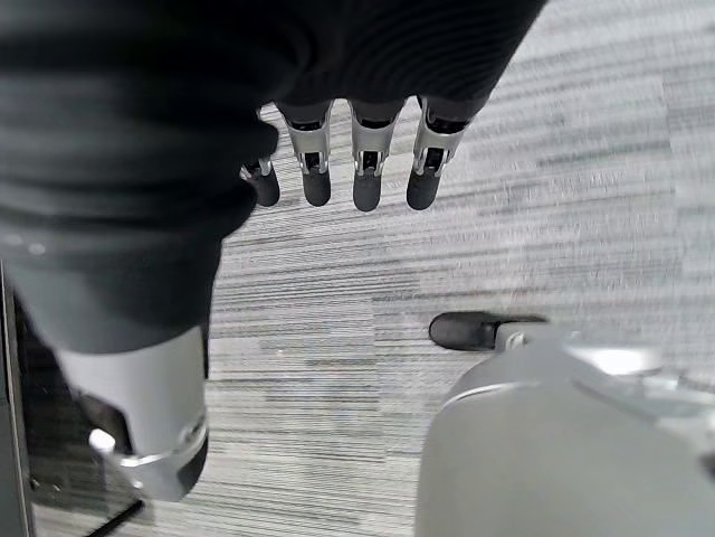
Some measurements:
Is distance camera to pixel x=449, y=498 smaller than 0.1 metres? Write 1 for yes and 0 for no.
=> 0
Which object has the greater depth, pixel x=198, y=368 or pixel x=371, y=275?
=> pixel x=371, y=275
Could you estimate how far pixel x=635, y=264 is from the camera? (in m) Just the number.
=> 0.51
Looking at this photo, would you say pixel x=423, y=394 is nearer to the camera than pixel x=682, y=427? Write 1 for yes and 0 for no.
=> 0
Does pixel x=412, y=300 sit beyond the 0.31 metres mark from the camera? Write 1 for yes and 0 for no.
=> 1
